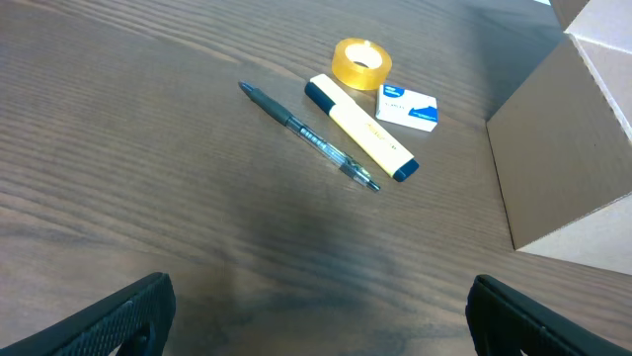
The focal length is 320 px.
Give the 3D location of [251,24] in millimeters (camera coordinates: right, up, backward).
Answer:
(-69, 156, -323)

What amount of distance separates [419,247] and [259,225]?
11.2 centimetres

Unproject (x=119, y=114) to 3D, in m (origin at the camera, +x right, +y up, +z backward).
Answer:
(-0.146, 0.047, -0.233)

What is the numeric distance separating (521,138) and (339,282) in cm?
18.8

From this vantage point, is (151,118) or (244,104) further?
(244,104)

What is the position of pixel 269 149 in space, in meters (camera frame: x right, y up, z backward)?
(-0.038, 0.022, -0.243)

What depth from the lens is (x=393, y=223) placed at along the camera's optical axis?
231 mm

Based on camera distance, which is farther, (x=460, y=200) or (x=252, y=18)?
(x=252, y=18)

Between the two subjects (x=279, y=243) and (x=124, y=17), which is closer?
(x=279, y=243)

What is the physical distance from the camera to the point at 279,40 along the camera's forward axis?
0.318 m

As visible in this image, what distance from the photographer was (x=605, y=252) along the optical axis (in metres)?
0.225

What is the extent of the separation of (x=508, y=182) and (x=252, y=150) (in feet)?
0.680

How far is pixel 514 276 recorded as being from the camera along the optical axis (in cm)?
22.8

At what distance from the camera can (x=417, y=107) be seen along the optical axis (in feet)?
0.928

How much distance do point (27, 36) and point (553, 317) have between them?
0.368 m

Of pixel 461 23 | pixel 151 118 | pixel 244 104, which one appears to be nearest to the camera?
pixel 151 118

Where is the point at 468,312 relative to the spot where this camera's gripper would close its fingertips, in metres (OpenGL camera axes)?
(0.046, -0.007, -0.001)

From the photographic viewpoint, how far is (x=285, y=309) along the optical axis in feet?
0.607

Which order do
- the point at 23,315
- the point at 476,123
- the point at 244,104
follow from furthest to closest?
the point at 476,123 > the point at 244,104 > the point at 23,315

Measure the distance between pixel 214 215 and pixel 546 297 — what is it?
0.776 ft

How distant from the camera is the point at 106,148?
8.50 inches

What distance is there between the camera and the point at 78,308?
0.540 ft

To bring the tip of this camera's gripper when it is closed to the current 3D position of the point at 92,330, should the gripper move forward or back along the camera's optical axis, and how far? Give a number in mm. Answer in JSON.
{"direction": "back", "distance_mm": 31}

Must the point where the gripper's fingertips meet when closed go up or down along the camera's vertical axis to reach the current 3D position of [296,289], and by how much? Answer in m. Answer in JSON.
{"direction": "down", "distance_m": 0.033}

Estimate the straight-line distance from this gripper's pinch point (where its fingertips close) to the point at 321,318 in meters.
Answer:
0.103

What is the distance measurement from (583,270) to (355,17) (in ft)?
1.080

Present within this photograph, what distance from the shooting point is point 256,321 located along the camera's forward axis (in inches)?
7.03
